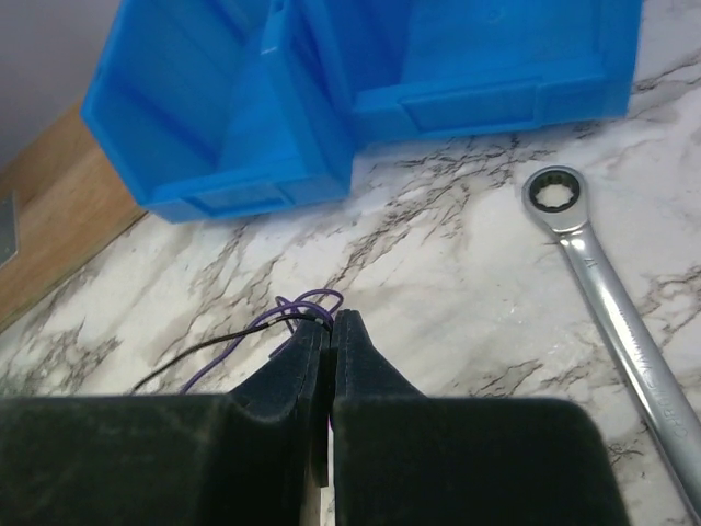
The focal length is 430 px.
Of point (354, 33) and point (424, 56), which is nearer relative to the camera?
point (354, 33)

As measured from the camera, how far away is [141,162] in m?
0.29

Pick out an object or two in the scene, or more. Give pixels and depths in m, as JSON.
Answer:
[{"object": "silver wrench", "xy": [608, 307], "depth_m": 0.206}]

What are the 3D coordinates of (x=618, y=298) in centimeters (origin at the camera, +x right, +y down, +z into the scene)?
(12.7, 1.6, 20.4)

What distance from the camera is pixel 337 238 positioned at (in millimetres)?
291

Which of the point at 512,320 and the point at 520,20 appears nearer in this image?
the point at 512,320

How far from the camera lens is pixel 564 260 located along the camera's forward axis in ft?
0.74

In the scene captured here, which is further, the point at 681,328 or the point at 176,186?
the point at 176,186

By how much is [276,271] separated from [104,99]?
155mm

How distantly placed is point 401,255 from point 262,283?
103mm

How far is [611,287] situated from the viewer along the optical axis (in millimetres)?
207

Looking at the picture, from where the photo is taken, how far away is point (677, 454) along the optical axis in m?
0.18

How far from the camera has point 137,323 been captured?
0.34 m

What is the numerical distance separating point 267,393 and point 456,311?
178mm

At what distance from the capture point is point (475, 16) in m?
0.30

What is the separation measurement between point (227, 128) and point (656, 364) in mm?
348

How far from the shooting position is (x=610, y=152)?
0.23m

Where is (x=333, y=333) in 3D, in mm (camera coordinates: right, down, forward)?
(-6, 19, 120)
